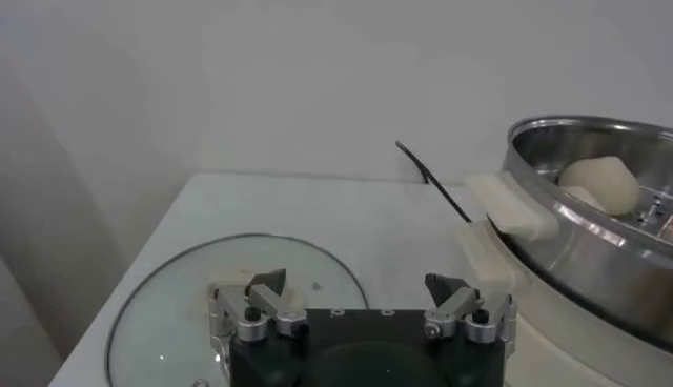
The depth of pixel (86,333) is thirty-six centimetres.
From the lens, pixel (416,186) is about sixty-seven centimetres away.
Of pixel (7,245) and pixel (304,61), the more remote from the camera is pixel (7,245).
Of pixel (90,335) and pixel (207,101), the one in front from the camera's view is pixel (90,335).
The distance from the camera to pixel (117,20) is fifty-two centimetres.
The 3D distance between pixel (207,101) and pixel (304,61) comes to eighteen centimetres.
